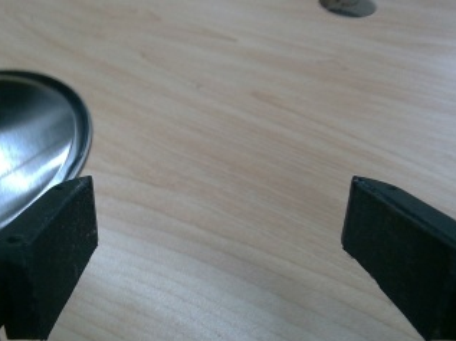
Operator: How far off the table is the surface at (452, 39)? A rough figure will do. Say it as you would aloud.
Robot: Zero centimetres.
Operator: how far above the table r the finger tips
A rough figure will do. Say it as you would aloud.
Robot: Four centimetres.
